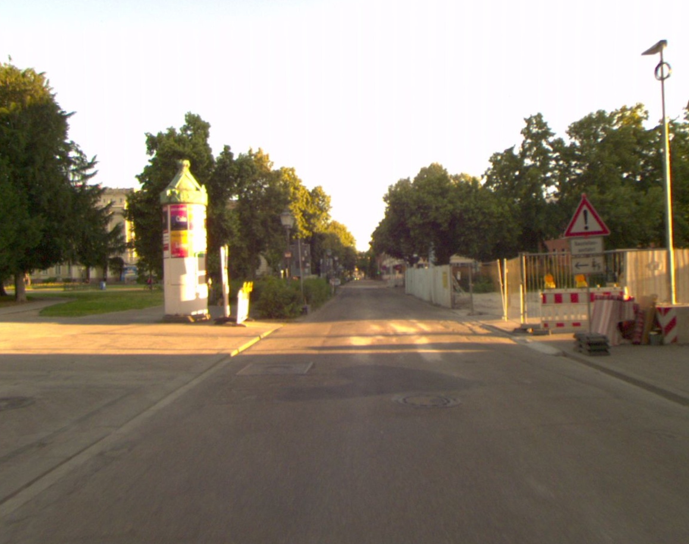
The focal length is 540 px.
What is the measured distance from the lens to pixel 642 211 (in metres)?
43.6

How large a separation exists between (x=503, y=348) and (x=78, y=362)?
29.1 feet

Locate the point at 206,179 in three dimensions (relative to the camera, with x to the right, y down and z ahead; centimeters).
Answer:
(-964, -644, 3789)

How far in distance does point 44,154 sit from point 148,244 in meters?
8.31

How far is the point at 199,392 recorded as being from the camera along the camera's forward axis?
7862mm

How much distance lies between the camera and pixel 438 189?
48.3 m

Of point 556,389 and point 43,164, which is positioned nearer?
point 556,389

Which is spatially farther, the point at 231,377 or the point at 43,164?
the point at 43,164

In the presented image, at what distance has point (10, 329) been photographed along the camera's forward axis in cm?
1616

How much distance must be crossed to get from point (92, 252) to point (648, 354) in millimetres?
31892

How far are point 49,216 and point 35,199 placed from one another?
1464 millimetres

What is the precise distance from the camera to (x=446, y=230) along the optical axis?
51.7 m

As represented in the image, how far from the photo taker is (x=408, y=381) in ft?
27.1

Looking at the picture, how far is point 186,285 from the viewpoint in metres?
17.3

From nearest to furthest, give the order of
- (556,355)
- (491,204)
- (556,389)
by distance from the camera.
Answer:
(556,389) < (556,355) < (491,204)

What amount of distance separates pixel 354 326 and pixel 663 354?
886 cm

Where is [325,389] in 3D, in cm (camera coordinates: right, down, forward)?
(-28, 166, 766)

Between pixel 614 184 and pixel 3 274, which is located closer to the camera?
pixel 3 274

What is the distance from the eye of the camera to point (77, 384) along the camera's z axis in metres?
8.32

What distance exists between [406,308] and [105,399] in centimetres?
2061

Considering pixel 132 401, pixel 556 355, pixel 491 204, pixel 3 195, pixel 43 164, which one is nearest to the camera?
pixel 132 401

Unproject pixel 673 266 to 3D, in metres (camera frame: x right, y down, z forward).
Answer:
(8.06, -0.15, 13.22)

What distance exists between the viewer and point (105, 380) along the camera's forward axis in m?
8.66
